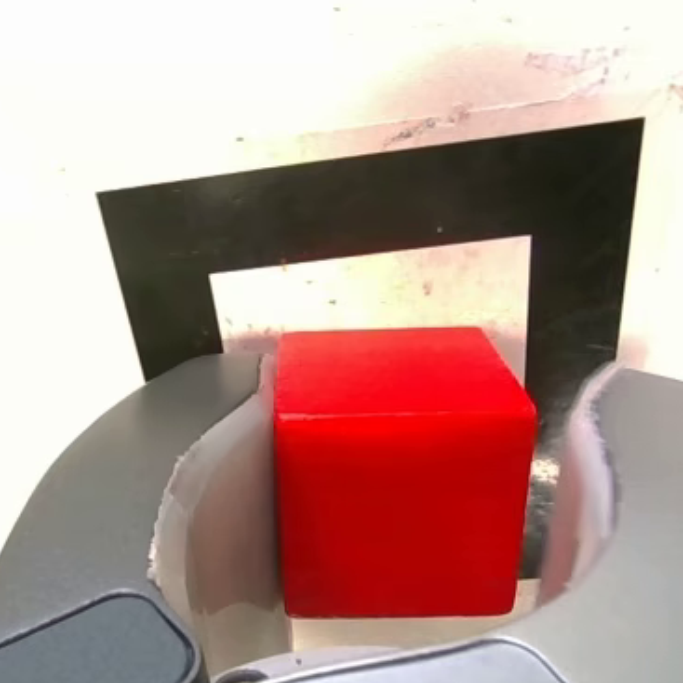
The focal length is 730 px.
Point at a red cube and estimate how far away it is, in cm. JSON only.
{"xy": [404, 427], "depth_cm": 10.7}
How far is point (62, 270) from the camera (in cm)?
14.3
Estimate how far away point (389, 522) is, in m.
0.114
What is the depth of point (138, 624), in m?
0.071
